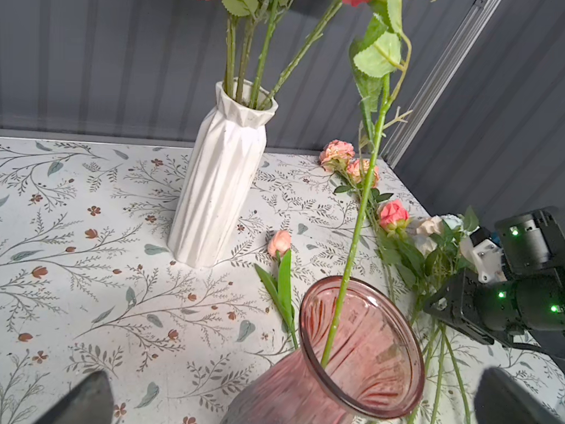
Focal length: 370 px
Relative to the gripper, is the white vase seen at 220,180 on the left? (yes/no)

yes

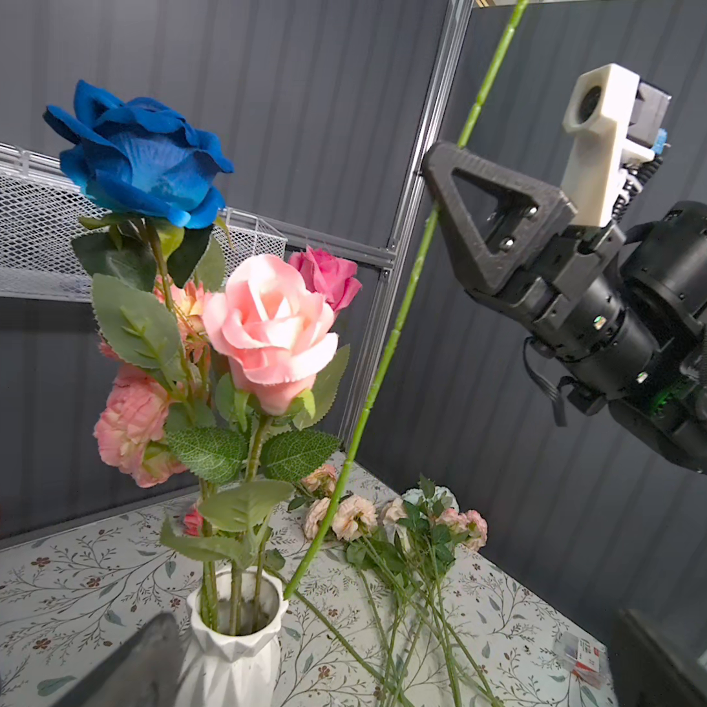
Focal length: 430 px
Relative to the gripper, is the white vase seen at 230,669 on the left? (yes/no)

yes

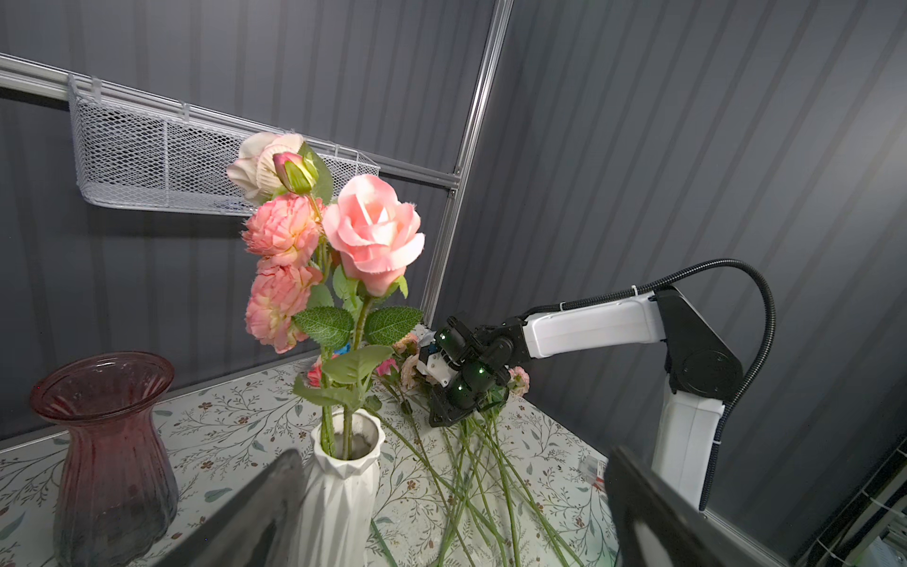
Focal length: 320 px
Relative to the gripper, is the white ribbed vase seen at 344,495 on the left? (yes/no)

yes

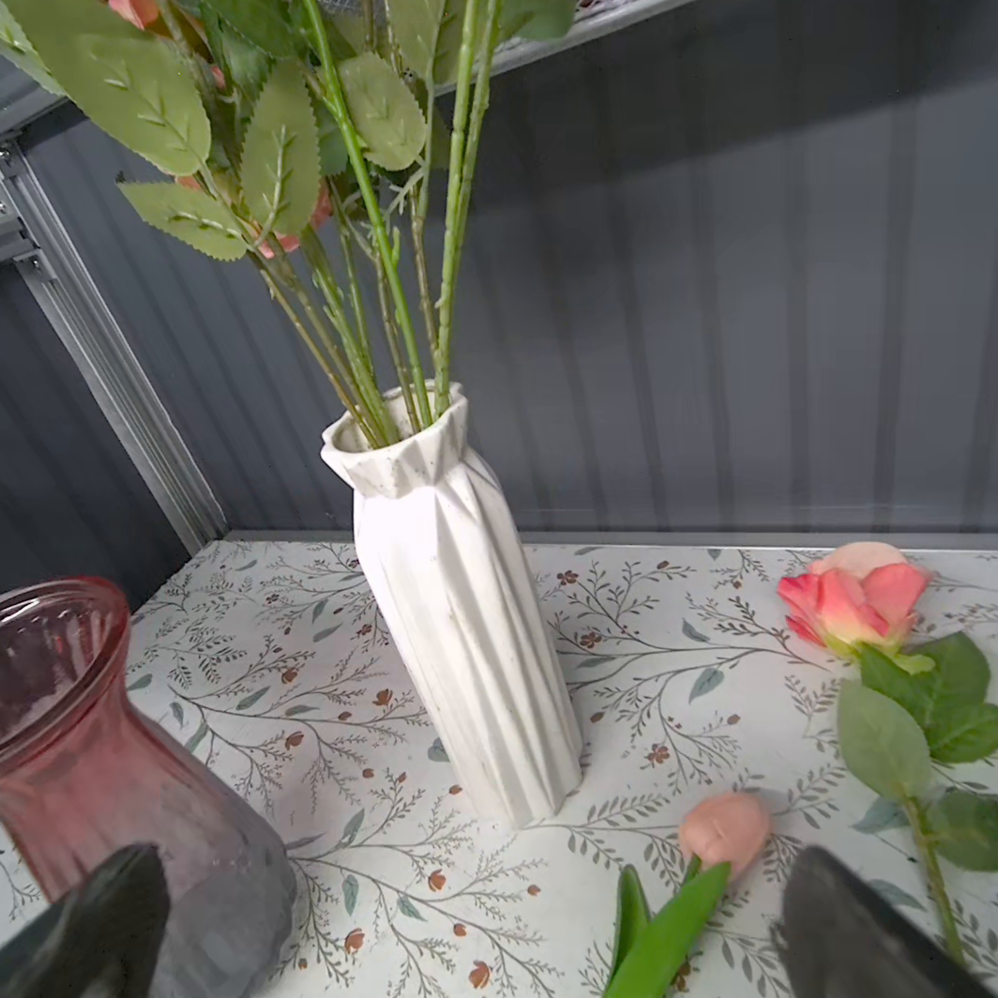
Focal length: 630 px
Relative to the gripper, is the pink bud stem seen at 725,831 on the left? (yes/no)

no

